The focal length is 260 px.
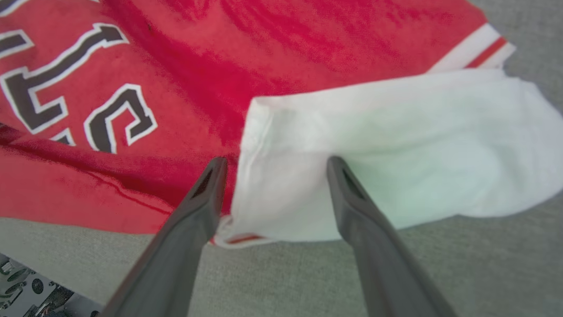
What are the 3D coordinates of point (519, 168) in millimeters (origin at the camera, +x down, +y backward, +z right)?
(4, -106, 98)

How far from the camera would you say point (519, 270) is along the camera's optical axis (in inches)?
4.63

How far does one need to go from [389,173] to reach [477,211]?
0.137ft

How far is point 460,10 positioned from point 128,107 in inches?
6.13

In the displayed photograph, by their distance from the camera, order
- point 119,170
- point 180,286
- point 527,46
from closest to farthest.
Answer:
point 180,286, point 527,46, point 119,170

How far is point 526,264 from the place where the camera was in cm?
11.7

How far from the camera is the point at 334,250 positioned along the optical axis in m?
0.13

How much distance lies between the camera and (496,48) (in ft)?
0.35

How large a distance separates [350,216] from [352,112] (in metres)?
0.05

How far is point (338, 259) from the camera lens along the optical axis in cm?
13.5

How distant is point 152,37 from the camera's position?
0.12 m

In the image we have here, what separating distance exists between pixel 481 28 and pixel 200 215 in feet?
0.45

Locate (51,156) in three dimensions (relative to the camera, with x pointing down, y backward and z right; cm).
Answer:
(-0.1, -14.1, -13.4)

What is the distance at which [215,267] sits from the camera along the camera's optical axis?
147mm

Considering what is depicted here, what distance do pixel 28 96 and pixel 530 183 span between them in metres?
0.22

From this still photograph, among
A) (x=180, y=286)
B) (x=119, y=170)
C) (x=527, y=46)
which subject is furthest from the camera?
(x=119, y=170)

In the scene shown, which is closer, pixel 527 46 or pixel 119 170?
pixel 527 46

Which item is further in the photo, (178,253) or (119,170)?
(119,170)

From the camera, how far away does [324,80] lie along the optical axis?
117mm

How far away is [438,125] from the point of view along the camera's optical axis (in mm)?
106

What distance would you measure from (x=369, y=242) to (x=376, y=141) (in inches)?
1.98

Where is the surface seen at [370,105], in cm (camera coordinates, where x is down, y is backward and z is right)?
(-2.3, -10.9, 3.7)

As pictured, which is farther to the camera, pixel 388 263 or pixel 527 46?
pixel 527 46
